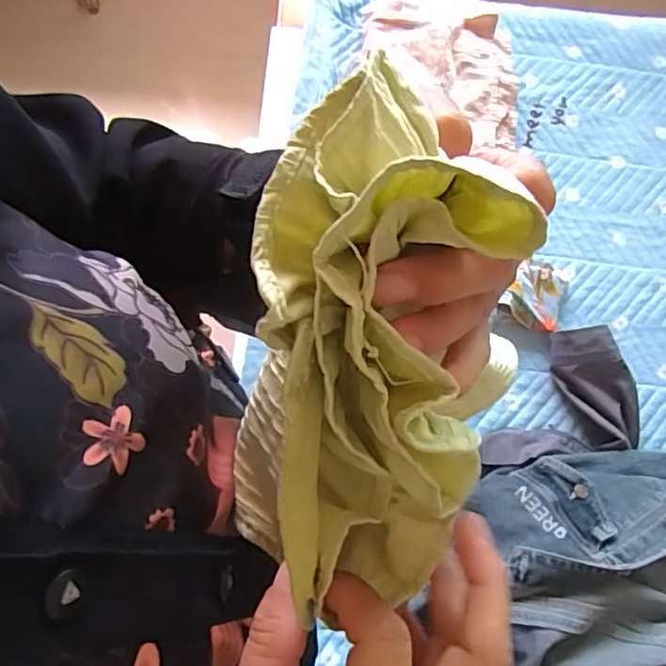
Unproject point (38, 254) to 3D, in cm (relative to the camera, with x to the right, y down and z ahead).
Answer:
(-11.3, -3.0, 23.3)

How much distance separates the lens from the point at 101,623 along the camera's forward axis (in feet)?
0.643

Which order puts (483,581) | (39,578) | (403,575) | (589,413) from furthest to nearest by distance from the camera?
(589,413) → (403,575) → (483,581) → (39,578)

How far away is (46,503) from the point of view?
19.0 centimetres

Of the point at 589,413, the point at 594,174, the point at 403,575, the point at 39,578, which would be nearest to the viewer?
the point at 39,578

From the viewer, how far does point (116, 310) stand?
9.36 inches

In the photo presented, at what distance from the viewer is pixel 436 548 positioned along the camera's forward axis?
0.227 m

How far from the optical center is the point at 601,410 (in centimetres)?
84.4

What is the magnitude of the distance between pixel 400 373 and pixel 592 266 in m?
0.854

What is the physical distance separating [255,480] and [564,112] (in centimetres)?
95.8

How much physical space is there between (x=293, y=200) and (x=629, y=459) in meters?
0.778

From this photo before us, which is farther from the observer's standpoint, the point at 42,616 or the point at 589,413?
the point at 589,413

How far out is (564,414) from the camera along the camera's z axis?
34.36 inches

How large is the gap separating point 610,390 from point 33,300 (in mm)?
804

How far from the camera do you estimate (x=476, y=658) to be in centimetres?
20.0

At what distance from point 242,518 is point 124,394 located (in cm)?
9.7

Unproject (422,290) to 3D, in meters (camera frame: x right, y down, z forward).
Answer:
(0.028, -0.013, 0.191)

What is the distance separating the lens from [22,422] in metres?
0.192

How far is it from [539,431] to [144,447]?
0.725 metres

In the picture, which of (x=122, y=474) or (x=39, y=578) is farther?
(x=122, y=474)

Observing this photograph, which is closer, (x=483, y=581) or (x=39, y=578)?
(x=39, y=578)

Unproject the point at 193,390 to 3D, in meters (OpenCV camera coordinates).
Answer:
(-0.060, 0.025, 0.258)

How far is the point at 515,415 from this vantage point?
0.868m
